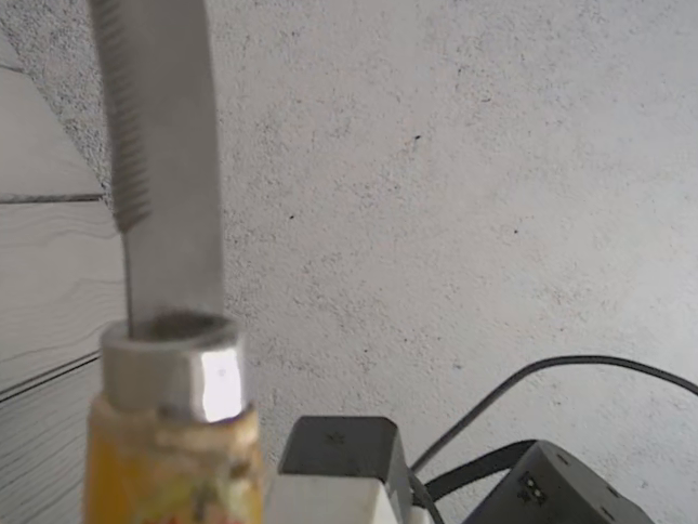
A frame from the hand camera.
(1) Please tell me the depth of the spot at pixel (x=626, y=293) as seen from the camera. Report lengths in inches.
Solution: 26.6
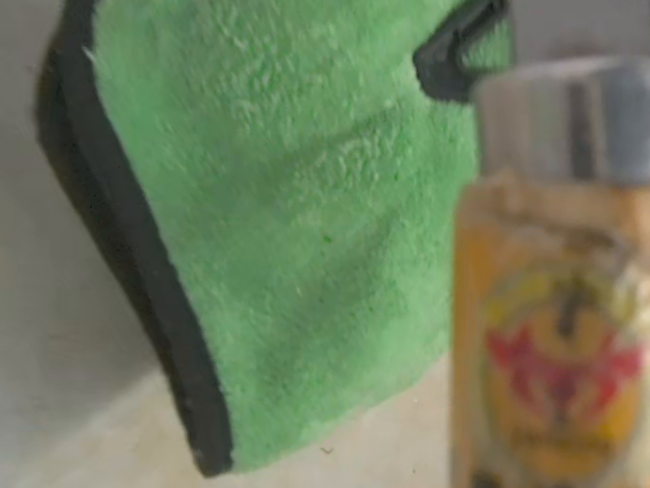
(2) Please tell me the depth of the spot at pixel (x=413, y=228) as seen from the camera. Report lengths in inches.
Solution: 7.2
